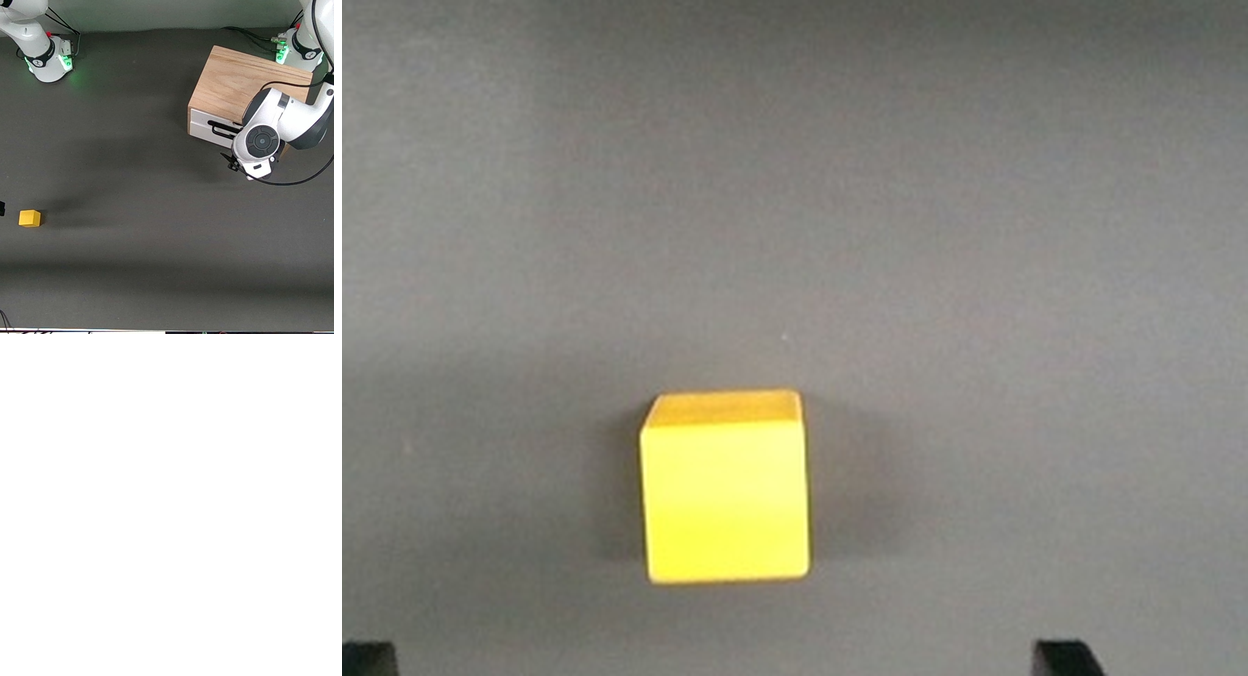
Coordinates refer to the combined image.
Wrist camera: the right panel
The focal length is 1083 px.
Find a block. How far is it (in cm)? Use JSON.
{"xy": [725, 491], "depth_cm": 32.9}
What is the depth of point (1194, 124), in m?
0.368
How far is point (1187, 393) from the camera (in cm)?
37.9
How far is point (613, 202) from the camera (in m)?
0.369
